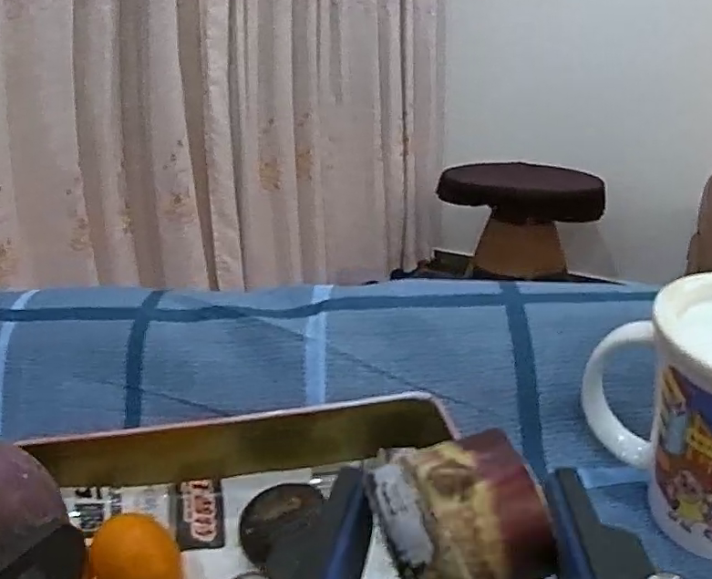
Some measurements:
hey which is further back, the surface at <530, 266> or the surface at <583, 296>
The surface at <530, 266>.
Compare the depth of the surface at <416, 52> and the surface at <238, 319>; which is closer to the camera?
The surface at <238, 319>.
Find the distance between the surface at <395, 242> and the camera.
2.39 metres.
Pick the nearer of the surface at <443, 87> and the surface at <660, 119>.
The surface at <660, 119>.
